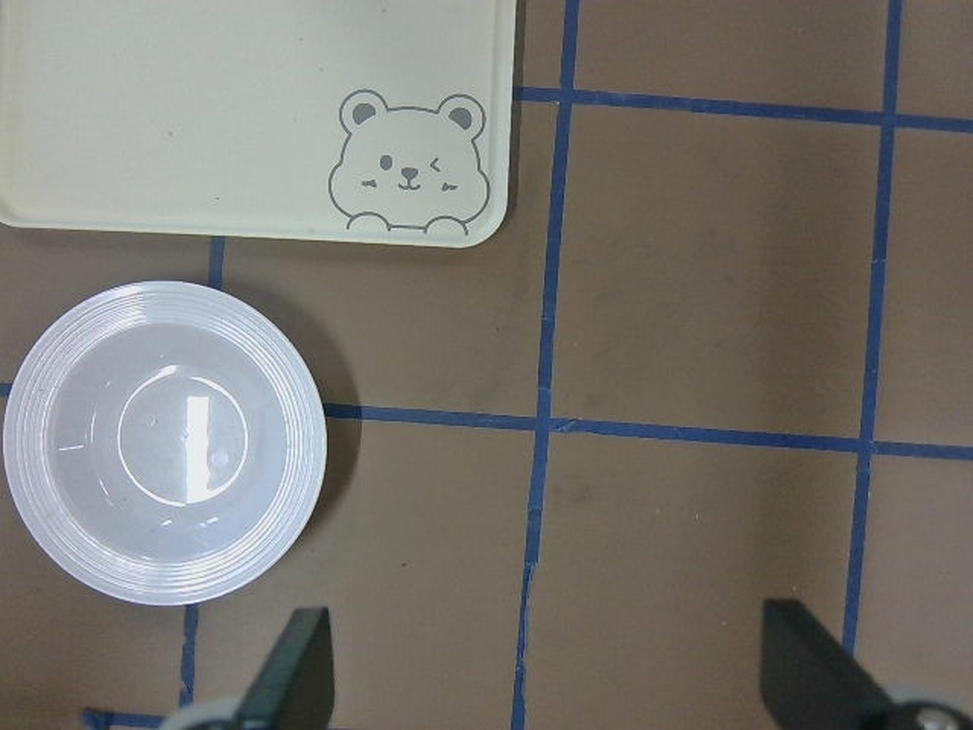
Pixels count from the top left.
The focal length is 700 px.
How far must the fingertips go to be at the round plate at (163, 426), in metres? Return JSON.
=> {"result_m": 0.432}
